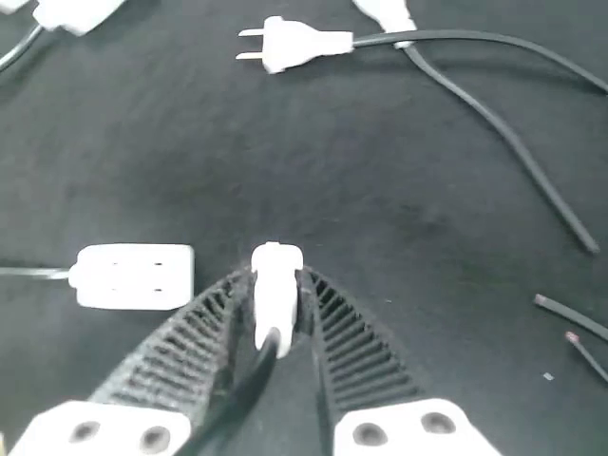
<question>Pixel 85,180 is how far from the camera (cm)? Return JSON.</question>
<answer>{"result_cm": 22}</answer>
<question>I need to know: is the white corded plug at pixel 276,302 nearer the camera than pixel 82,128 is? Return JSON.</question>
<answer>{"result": true}</answer>
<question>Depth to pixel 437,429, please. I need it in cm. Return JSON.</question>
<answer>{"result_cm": 8}</answer>
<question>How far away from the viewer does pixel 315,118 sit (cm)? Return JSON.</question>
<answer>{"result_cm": 21}</answer>
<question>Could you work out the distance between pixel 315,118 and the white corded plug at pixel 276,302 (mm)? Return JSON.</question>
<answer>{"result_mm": 119}</answer>
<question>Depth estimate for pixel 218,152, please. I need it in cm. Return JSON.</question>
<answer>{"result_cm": 21}</answer>
